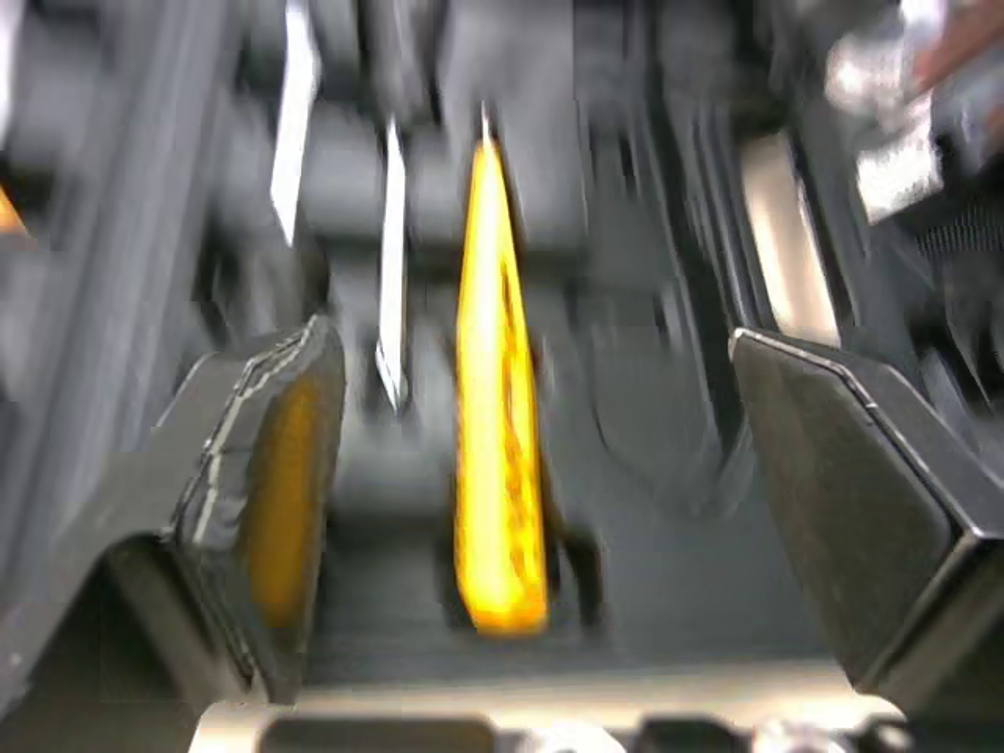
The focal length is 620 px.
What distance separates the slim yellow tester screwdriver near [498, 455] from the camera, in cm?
About 12.9 centimetres
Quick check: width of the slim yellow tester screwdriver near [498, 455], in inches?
About 0.7 inches
